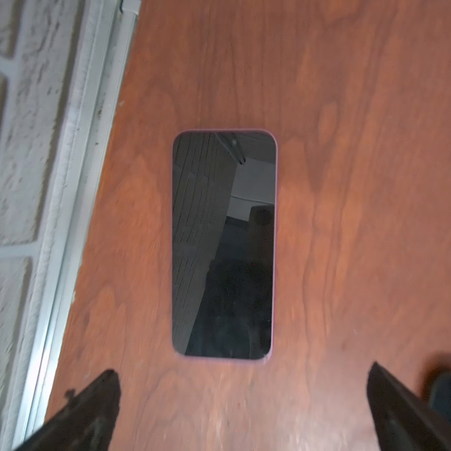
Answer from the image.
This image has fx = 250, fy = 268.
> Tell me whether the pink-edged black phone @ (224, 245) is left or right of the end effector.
Left.
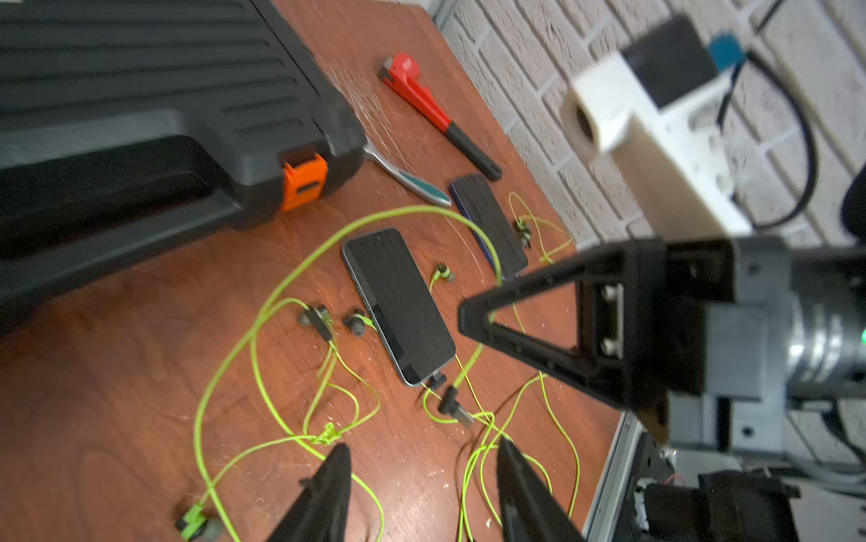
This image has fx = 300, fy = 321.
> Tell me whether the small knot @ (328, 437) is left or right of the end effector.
Left.
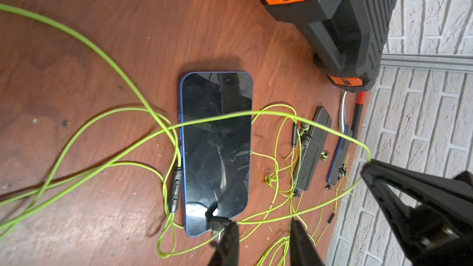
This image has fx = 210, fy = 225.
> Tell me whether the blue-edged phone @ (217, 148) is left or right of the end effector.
Left.
